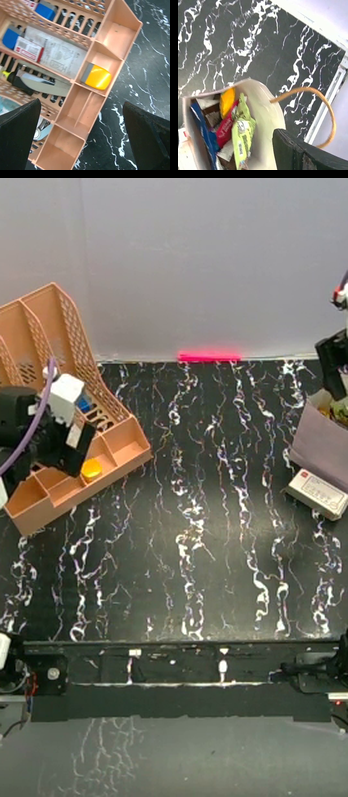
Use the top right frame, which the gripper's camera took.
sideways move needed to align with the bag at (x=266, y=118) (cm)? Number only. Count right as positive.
5.6
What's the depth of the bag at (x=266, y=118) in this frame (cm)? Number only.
28.1
